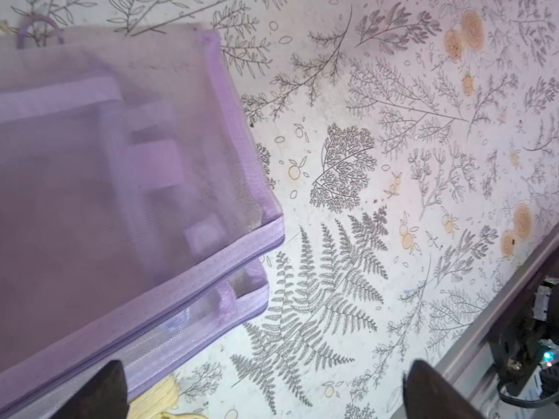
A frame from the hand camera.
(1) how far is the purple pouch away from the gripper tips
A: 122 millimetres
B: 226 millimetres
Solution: A
